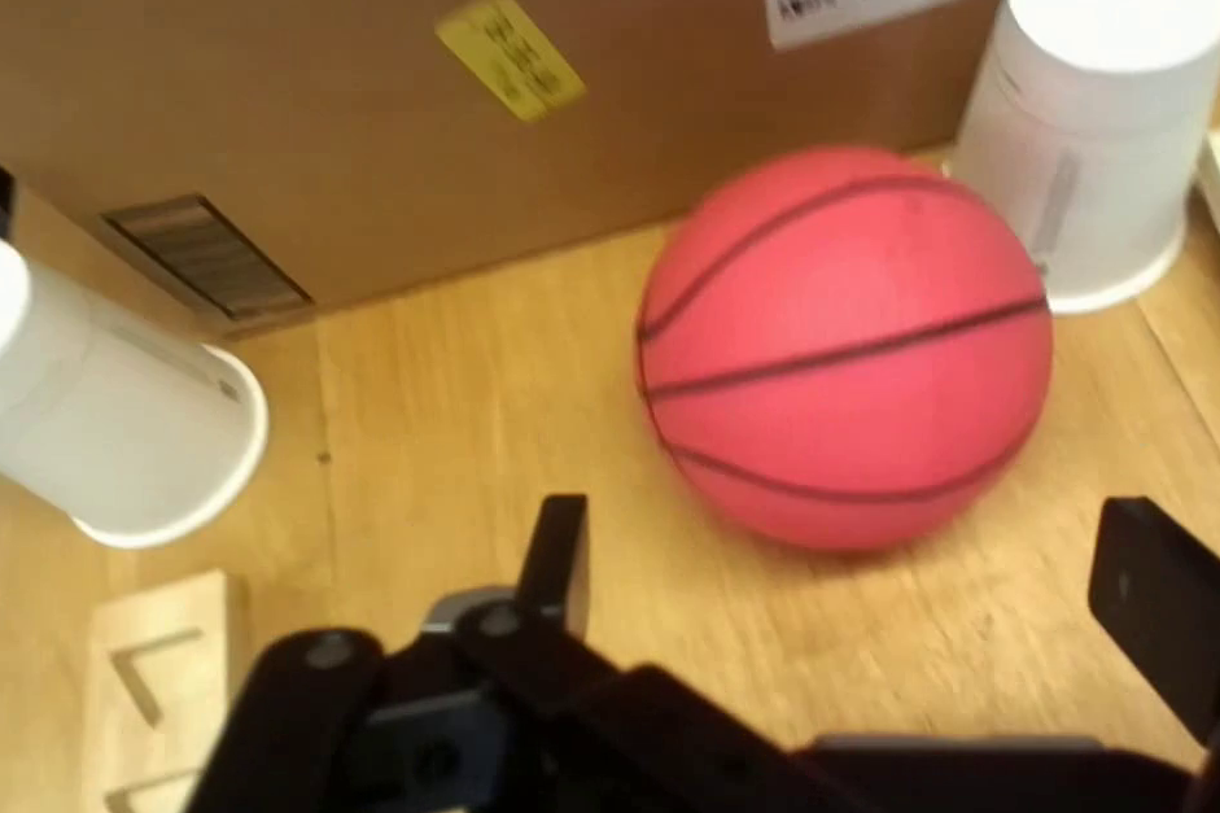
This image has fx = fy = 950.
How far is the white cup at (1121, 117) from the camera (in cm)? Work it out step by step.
Physical size ~ 7.0 cm
Opposite edges: (976, 79), (1204, 139)
Apparent size = sqrt((1204 - 976)**2 + (139 - 79)**2) = 236 px
Distance = focal length * physical size / apparent size = 950 * 7.0 / 236 = 28.2 cm
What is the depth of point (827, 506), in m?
0.250
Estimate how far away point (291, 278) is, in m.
0.372
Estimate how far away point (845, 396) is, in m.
0.233
